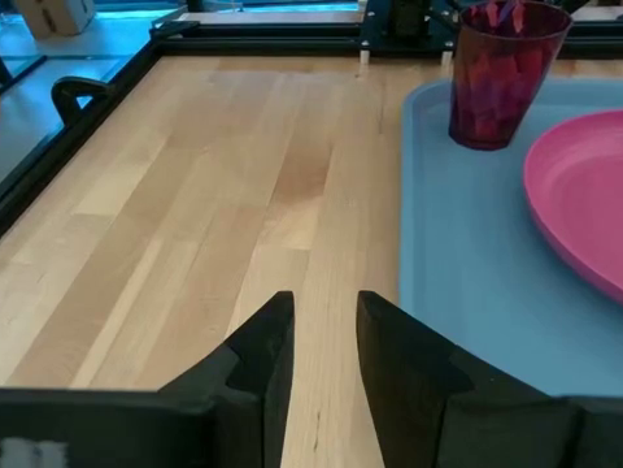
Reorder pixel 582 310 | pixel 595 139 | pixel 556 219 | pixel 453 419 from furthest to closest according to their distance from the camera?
1. pixel 595 139
2. pixel 556 219
3. pixel 582 310
4. pixel 453 419

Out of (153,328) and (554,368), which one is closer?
(554,368)

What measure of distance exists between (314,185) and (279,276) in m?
0.113

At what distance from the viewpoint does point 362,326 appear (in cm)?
9.6

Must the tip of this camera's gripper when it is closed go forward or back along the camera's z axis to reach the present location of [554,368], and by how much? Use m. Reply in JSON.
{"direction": "forward", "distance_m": 0.164}

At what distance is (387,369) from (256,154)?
38.9 centimetres

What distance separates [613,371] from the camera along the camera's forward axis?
27.2 cm

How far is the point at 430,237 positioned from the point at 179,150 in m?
0.282

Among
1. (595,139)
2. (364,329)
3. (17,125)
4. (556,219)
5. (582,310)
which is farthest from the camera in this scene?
(17,125)

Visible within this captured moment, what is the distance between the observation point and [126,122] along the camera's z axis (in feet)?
1.651

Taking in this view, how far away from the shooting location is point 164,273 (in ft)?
1.108

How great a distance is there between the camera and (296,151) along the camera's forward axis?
44.6 cm

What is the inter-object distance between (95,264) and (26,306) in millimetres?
60

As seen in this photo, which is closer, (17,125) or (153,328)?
(153,328)

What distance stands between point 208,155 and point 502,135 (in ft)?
0.981

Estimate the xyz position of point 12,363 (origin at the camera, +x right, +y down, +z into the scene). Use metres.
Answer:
(-0.215, 0.093, 0.286)

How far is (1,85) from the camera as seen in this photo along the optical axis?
2.687m

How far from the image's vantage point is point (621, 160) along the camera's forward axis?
1.314ft

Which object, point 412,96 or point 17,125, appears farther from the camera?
point 17,125

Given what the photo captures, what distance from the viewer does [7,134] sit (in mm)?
2250

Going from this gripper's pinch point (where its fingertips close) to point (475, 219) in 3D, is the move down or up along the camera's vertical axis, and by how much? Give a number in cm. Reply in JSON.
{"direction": "up", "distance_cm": 3.3}

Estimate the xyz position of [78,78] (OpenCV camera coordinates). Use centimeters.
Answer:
(-29.8, -19.8, 51.8)

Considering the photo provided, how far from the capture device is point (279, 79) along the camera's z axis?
22.04 inches

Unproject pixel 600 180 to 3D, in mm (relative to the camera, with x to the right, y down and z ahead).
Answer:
(254, -47, 385)

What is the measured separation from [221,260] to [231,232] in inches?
1.30

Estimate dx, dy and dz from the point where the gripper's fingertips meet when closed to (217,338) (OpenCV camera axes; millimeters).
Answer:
(-71, 54, 186)

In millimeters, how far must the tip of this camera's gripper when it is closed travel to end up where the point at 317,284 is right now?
217
